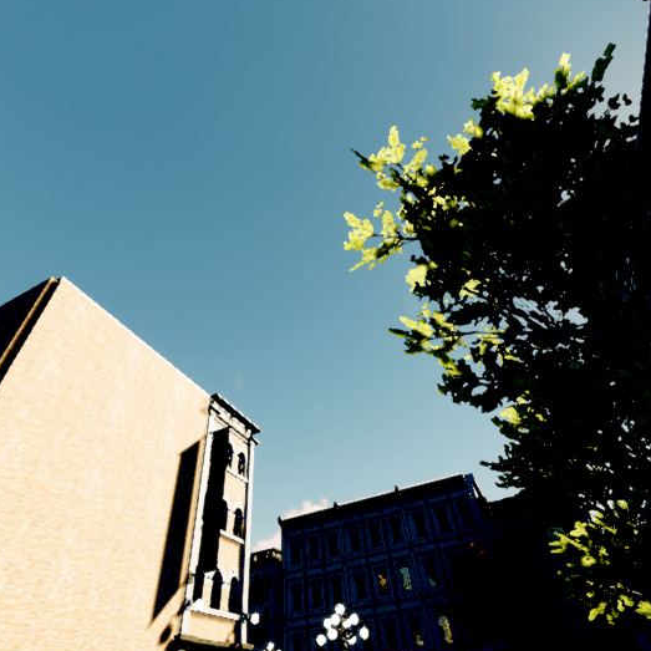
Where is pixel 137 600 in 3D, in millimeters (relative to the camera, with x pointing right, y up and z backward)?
(-5017, -7360, -10033)

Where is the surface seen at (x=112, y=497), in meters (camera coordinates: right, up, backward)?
(-5.91, -4.79, -10.59)

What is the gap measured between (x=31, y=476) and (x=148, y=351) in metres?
5.99

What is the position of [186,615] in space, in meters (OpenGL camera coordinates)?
(-4.13, -8.61, -11.15)

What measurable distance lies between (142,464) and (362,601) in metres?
21.5

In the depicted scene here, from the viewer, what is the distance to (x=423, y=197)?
7.88 metres

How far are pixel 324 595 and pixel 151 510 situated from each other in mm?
20962

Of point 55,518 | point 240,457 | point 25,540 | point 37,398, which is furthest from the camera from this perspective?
point 240,457

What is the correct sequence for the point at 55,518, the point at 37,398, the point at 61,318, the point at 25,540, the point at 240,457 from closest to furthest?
the point at 25,540, the point at 55,518, the point at 37,398, the point at 61,318, the point at 240,457

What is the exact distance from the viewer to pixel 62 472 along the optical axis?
961 cm

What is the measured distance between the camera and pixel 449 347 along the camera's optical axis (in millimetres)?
7963

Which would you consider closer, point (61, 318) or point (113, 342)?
point (61, 318)

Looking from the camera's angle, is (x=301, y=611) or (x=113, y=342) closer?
(x=113, y=342)

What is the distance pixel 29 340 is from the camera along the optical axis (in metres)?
10.2

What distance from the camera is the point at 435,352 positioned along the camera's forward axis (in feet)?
24.1

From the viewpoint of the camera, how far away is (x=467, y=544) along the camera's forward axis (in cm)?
2530

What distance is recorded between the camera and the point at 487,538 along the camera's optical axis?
25.2 meters

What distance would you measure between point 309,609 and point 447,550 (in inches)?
416

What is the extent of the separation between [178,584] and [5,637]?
4887mm

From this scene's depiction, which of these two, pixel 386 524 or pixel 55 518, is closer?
pixel 55 518

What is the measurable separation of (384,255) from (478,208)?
2.49 m

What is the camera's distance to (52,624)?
806 cm

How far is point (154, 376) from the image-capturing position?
46.2 feet
